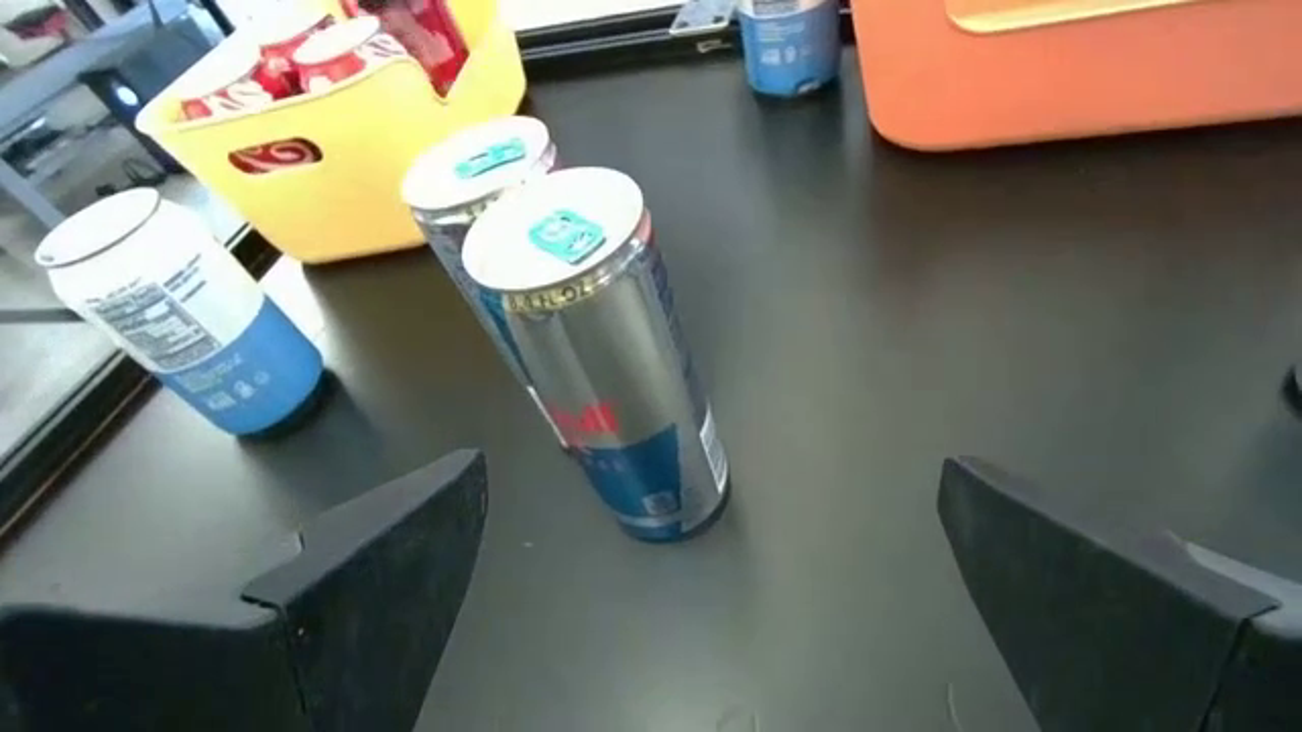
What's the as-the-crow-flies distance from the orange bin at [1077, 74] to the blue can at [184, 316]? No need to be exact. Spell it out.
Forty-four centimetres.
Measured side to side, is the blue can larger than 3 centimetres? Write 1 for yes and 0 for no.
1
